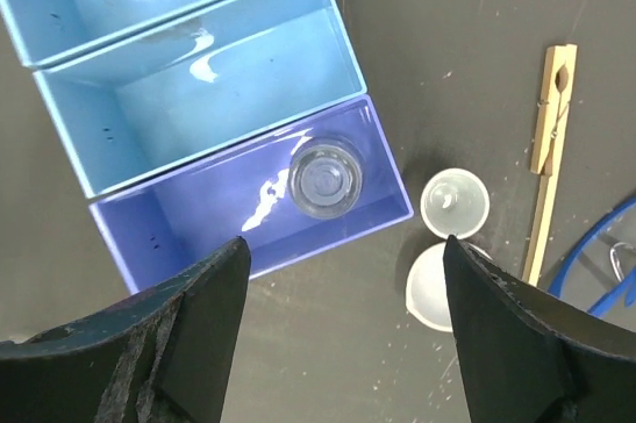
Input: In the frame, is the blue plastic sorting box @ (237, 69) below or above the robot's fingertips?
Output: above
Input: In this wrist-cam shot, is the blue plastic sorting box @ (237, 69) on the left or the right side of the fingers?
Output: left
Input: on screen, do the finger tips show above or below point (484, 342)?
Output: above
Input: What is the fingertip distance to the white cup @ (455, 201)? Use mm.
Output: 185mm
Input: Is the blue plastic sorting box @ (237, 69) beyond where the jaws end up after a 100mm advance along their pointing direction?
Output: yes
